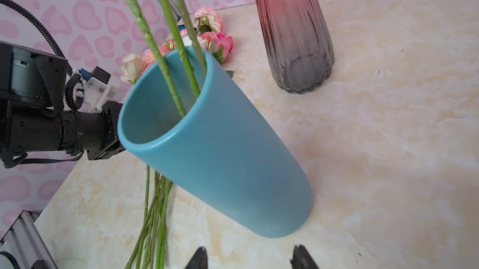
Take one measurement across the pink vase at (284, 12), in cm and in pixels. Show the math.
Real size ≈ 7.5 cm
Edges: (260, 22), (317, 0)
Apparent size = √((317 − 260)² + (22 − 0)²) = 61 px
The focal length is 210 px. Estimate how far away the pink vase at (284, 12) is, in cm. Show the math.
Distance from the camera = focal length × real size / apparent size = 210 × 7.5 / 61 = 25.8 cm
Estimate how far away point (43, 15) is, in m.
0.53
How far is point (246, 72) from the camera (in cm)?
44.7
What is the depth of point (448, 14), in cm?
31.1
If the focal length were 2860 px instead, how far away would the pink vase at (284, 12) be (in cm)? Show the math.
Distance from the camera = focal length × real size / apparent size = 2860 × 7.5 / 61 = 351.6 cm
